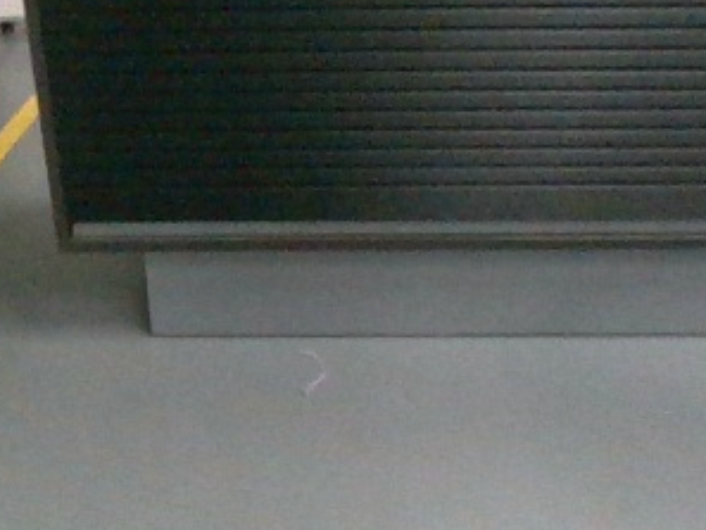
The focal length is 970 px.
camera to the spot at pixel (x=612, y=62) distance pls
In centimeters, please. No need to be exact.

Roughly 111 centimeters

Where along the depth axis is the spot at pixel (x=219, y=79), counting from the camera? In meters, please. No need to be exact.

Roughly 1.10 meters

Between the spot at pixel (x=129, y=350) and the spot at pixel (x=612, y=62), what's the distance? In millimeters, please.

Roughly 698 millimeters

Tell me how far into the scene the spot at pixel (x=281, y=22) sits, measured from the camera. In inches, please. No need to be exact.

Roughly 42 inches

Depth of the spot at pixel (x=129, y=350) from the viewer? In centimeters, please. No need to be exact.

Roughly 127 centimeters

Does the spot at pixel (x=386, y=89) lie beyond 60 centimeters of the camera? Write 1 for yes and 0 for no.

1

